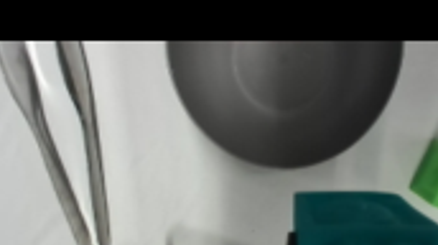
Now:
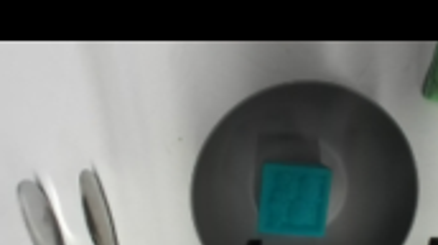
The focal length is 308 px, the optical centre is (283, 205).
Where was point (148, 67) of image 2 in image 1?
out of view
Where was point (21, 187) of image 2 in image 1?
out of view
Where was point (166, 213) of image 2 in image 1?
[145, 71]
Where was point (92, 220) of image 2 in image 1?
[68, 67]
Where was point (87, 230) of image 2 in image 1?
[63, 80]
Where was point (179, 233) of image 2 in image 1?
[157, 96]
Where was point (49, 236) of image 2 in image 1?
[23, 77]
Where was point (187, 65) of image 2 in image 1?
out of view
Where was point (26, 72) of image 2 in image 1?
out of view
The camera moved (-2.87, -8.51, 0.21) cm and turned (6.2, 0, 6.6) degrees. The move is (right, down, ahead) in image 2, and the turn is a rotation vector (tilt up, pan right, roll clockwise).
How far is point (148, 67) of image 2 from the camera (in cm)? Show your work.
In image 1: out of view, so can't triangulate
Depth ≈ 26.7 cm
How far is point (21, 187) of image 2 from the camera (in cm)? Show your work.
In image 1: out of view, so can't triangulate
Depth ≈ 28.0 cm
